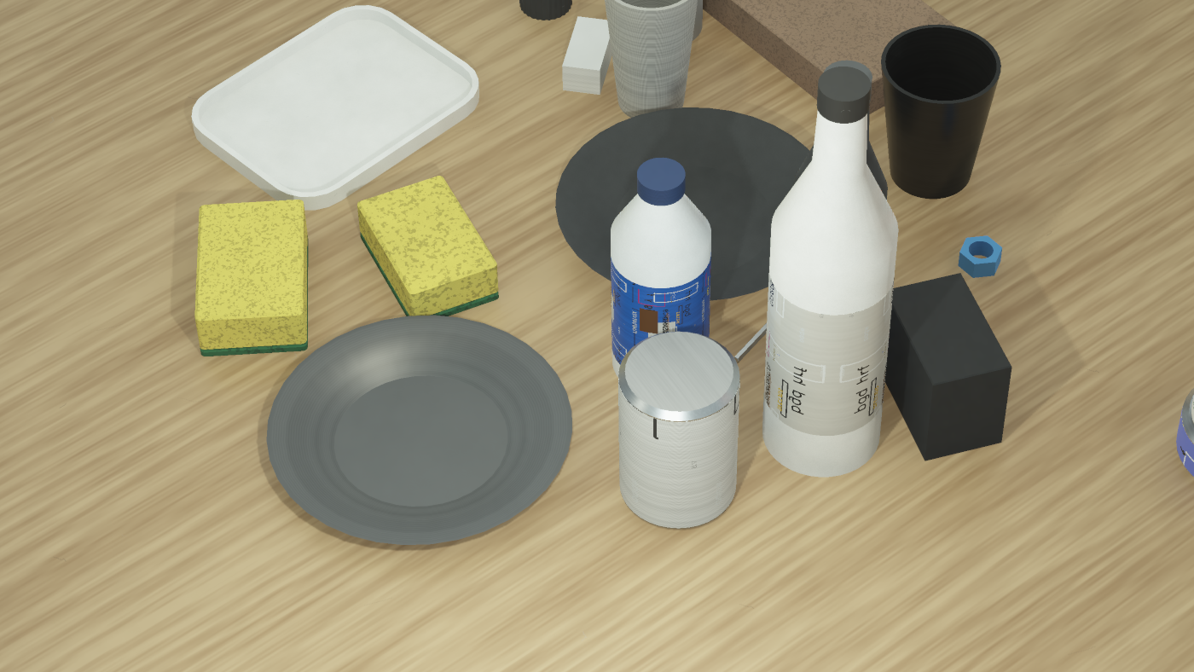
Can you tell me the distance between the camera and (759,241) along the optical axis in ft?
6.402

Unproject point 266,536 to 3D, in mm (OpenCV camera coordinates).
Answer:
(-208, 126, 1784)

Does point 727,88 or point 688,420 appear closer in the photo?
point 688,420

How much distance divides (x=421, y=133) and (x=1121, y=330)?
510mm

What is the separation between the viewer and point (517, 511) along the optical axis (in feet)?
5.815

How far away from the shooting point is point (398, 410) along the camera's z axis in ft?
6.068

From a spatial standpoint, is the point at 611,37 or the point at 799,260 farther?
the point at 611,37

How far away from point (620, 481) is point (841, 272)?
21.6cm

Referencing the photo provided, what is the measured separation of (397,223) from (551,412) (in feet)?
0.619

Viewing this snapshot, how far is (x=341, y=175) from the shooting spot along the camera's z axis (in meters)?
2.004

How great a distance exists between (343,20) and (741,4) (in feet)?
0.974

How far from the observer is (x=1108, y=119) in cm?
203.7

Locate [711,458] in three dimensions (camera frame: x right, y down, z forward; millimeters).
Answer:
(70, 75, 1737)

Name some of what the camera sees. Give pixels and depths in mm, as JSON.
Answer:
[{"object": "bottle", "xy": [658, 261], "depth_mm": 1773}, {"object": "sponge", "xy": [252, 278], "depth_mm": 1887}]

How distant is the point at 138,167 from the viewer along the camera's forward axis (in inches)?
79.39

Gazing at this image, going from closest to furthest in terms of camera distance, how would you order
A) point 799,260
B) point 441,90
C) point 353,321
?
1. point 799,260
2. point 353,321
3. point 441,90

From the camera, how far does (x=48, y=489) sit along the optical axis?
1.812 metres

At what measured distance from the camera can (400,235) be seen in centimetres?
191.7
